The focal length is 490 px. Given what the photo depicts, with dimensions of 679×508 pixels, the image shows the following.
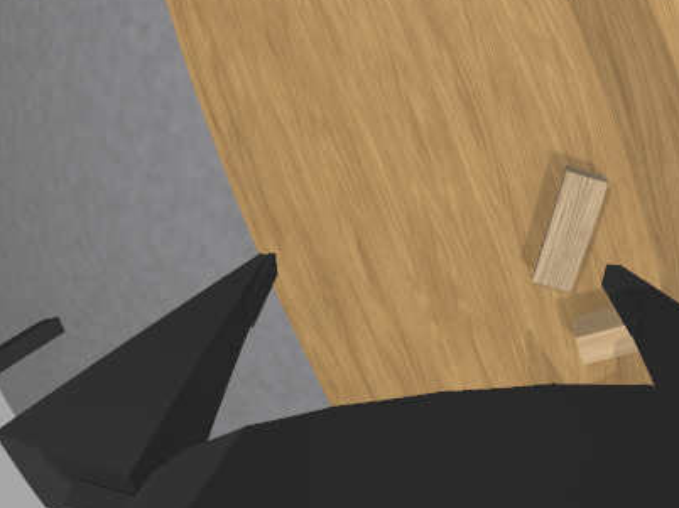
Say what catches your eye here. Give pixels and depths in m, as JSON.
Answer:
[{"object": "block", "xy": [570, 228], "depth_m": 0.338}]

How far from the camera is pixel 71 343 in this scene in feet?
7.852

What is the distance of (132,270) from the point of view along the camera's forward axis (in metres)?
1.877

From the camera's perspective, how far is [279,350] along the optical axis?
65.75 inches

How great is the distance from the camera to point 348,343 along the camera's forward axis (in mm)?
497

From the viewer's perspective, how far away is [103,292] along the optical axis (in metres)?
2.041

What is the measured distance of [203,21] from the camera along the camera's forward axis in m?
0.428

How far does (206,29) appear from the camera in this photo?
0.430 meters

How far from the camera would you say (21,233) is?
88.74 inches

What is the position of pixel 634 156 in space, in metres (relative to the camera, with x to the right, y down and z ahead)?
(0.218, -0.070, 0.315)

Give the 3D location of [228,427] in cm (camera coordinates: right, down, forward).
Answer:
(-48.4, 74.5, 200.4)
